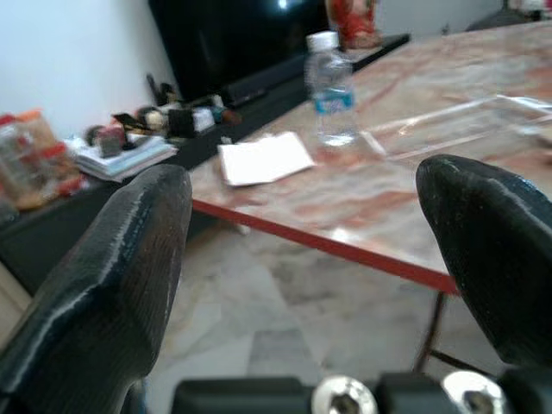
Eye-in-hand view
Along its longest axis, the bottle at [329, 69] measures 147 millimeters.
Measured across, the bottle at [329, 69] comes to 58 millimeters.
